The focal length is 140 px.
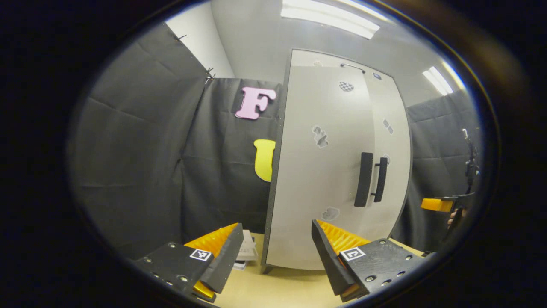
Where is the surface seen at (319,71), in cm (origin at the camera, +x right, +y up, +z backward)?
(16.8, 35.1, -39.1)

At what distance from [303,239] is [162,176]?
0.85 metres

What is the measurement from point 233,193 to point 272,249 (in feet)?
2.00

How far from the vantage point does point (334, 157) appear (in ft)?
1.15

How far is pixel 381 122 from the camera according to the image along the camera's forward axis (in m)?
0.37

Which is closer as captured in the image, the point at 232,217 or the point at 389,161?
the point at 389,161

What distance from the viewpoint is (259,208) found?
883 mm

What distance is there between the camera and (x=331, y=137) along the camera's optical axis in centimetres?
35.9

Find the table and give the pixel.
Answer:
(277, 289)

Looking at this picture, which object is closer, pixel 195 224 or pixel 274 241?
pixel 274 241

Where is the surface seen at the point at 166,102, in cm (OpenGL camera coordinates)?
(-68.4, 38.0, -60.3)

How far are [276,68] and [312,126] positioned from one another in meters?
2.20

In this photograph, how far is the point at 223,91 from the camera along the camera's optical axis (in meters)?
1.01

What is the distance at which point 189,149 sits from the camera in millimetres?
882

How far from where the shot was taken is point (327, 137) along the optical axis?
36.0 centimetres

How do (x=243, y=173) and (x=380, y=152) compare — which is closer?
(x=380, y=152)

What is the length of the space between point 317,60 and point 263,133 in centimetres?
66.1

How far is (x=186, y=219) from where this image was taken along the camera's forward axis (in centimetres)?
77.4
